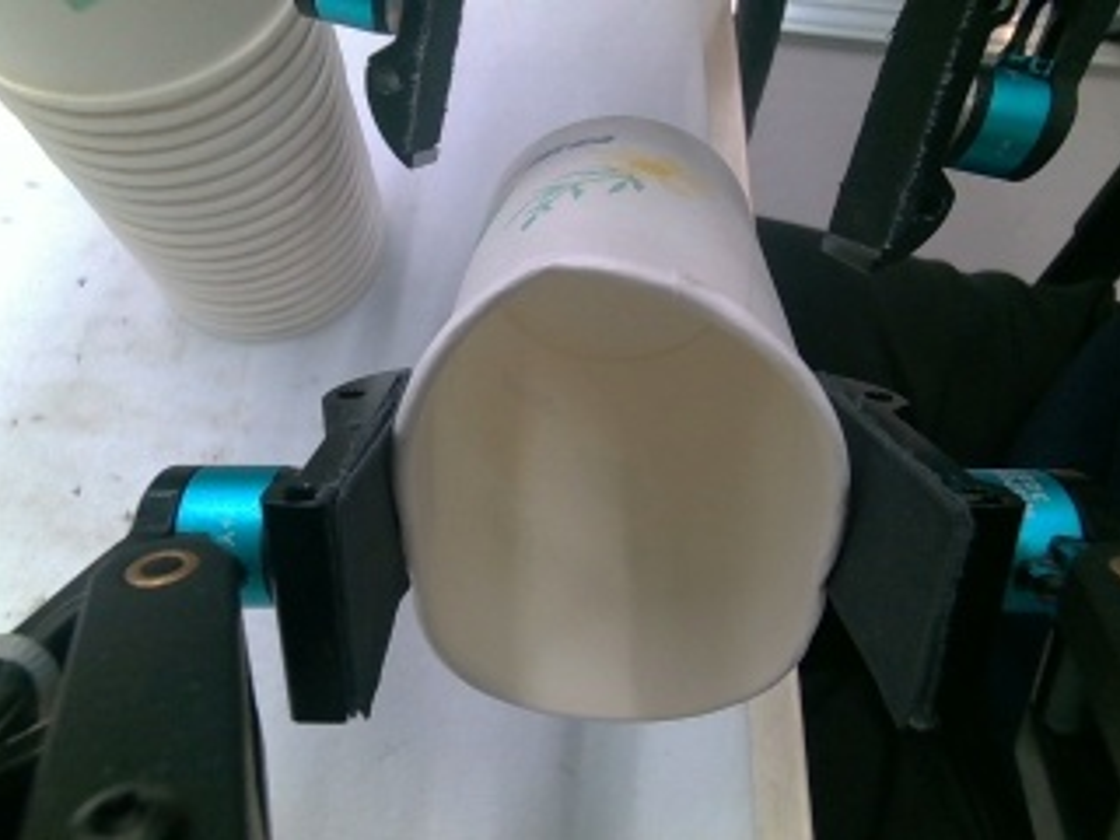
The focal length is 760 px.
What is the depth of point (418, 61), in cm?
11.1
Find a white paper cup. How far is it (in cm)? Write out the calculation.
Location: (614, 250)
Opposite edges: (397, 420), (834, 420)
Size in the image = 834 − 397 = 437 px
Physical size ≈ 4.8 cm
Depth = focal length × physical size / size in the image = 760 × 4.8 / 437 = 8.3 cm
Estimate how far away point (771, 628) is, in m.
0.093
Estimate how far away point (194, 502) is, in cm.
8.1
